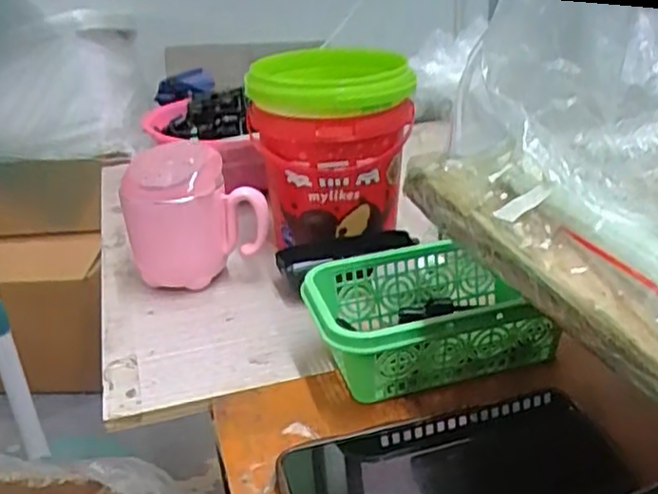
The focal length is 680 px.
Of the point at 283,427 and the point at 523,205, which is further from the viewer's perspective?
the point at 283,427

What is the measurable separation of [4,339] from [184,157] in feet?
2.47

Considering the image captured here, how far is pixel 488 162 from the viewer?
0.34 metres

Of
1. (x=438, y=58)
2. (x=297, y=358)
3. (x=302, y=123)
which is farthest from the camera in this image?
(x=438, y=58)

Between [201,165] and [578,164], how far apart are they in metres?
0.30

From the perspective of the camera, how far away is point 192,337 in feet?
1.56

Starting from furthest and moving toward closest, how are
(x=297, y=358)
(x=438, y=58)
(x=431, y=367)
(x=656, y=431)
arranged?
(x=438, y=58)
(x=297, y=358)
(x=431, y=367)
(x=656, y=431)

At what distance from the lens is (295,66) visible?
22.81 inches

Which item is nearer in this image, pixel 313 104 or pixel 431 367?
pixel 431 367

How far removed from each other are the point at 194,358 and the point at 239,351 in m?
0.03

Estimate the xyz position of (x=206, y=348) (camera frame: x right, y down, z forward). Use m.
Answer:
(-0.084, 0.069, 0.467)

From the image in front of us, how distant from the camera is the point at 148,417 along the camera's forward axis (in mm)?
418

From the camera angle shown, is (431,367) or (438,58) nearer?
(431,367)

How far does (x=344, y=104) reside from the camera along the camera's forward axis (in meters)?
0.50

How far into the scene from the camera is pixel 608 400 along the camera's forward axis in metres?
0.38

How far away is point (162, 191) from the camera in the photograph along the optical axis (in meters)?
0.49

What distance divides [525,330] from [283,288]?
20.2 cm

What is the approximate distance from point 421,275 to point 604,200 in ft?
0.66

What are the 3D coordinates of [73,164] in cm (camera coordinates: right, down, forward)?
(-51.2, -16.5, 136.4)

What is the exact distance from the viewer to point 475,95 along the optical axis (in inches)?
21.09

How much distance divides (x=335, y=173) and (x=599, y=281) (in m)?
0.30

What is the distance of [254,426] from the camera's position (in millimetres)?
387

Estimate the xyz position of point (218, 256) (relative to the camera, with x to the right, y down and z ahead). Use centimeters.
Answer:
(-8.6, 0.7, 53.1)
